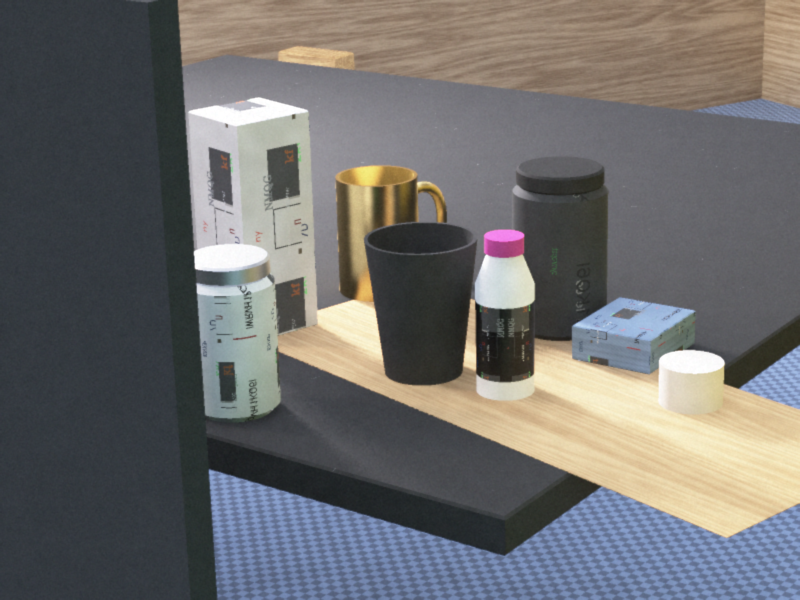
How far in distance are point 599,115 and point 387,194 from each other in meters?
0.76

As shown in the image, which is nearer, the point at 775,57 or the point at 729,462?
the point at 729,462

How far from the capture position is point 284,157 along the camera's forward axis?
1.49 meters

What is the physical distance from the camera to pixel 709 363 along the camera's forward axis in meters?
1.35

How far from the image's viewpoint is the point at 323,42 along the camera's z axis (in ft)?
16.26

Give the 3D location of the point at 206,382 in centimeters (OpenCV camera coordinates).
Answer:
(-14.4, 6.2, 134.2)

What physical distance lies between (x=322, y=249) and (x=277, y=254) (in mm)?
259

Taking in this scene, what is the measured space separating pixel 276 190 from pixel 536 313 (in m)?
0.24

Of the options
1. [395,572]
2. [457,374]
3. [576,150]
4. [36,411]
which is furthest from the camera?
[395,572]

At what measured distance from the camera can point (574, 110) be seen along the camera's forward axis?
230.9 cm

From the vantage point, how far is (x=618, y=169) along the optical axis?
2.02 metres

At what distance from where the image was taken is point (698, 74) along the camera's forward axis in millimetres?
5662

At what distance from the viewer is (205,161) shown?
1.50 meters

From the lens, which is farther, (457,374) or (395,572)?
(395,572)

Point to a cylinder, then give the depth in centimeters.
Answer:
(691, 382), 133.5 centimeters

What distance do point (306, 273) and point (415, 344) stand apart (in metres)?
0.17

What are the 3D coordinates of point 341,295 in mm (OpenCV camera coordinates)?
(-53, -4, 1630)

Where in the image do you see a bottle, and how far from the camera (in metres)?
(505, 320), 1.358 metres

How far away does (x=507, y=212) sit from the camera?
6.141ft
